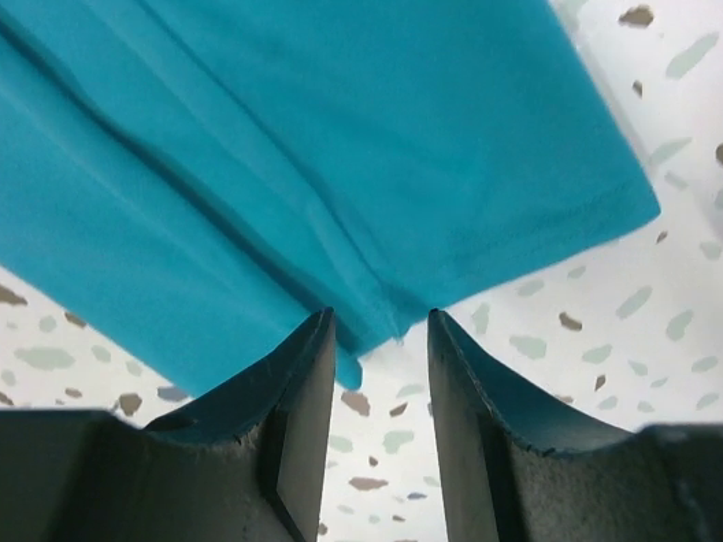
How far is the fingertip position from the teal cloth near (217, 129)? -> 9.5 centimetres
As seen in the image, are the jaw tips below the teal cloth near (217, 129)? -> yes
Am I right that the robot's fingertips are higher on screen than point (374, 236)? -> no
